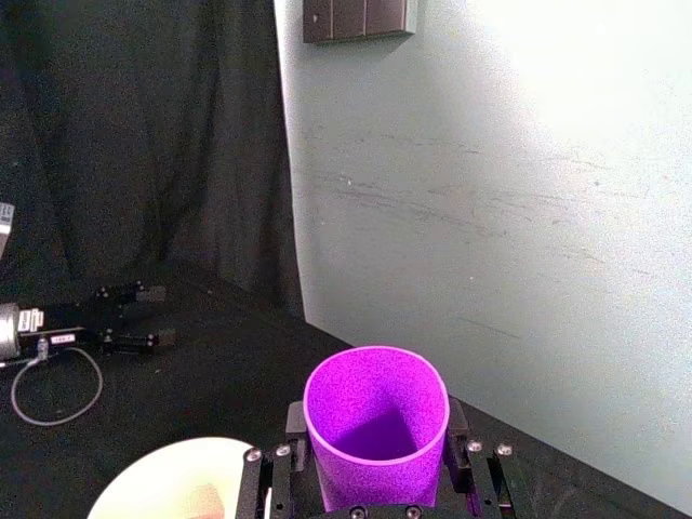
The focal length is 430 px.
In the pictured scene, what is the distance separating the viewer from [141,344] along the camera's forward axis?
46.8 centimetres

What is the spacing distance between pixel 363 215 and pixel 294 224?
170 mm

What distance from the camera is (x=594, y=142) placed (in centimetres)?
61.3

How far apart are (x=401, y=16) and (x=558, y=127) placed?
33.3 centimetres

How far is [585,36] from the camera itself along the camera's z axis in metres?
0.590

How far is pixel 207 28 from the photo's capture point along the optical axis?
2.886ft

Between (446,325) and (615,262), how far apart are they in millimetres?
338

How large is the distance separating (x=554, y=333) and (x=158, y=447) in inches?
24.51

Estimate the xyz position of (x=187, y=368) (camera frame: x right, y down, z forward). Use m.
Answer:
(-0.219, 0.150, 0.590)

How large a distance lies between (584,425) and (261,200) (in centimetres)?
80.5

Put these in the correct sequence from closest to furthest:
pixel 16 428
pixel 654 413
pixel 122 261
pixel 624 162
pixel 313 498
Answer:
1. pixel 313 498
2. pixel 16 428
3. pixel 624 162
4. pixel 654 413
5. pixel 122 261

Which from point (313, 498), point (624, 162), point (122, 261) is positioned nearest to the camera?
point (313, 498)

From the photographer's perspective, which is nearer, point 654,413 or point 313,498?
point 313,498

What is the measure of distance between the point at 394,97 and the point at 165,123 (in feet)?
1.568

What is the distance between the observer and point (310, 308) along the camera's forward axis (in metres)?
1.171

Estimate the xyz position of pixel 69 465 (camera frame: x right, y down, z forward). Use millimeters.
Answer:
(-283, 211, 433)

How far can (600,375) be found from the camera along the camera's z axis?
68.7 cm

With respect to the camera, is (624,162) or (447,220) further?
(447,220)

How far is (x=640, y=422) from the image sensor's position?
664mm

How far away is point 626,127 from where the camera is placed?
0.583m

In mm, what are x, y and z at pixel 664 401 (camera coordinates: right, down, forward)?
(480, 213, 634)

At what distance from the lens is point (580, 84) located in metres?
0.608
